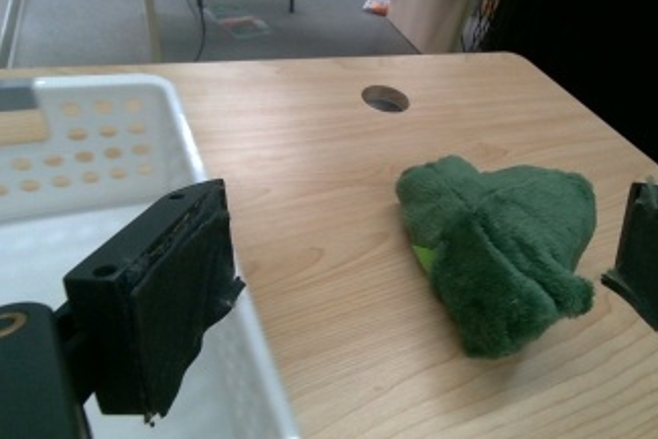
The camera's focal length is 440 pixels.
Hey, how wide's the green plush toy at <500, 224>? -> 0.110 m
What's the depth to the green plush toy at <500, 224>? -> 0.246 m
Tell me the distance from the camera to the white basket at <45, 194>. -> 0.256 m
